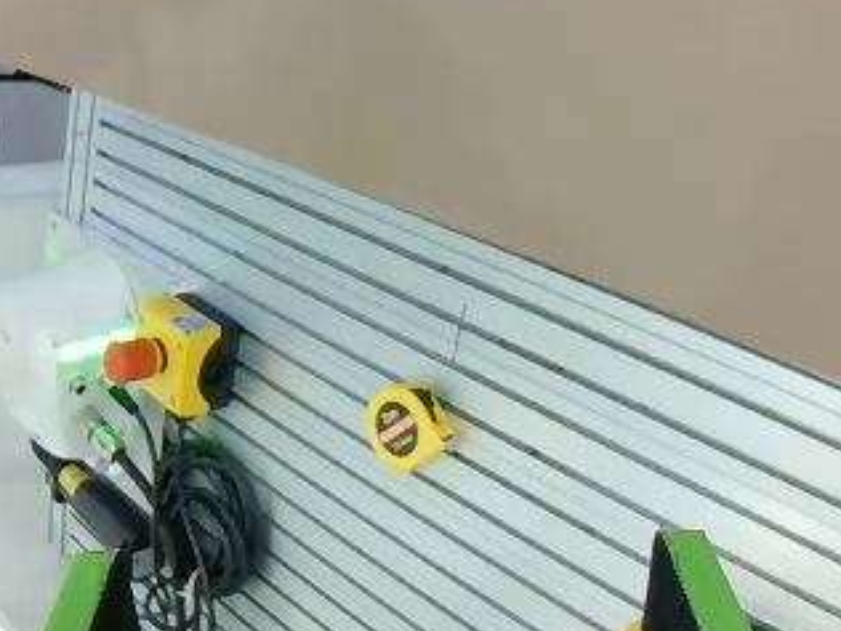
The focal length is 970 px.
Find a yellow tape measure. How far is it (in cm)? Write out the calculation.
Position in the image: (408, 427)
Edges: (384, 389), (428, 459)
Apparent size = √((428 − 384)² + (459 − 389)²) = 83 px
Physical size ≈ 5.7 cm
Depth = focal length × physical size ÷ apparent size = 970 × 5.7 ÷ 83 = 66.6 cm
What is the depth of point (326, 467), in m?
0.75
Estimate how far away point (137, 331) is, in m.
0.80
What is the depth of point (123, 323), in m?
0.86
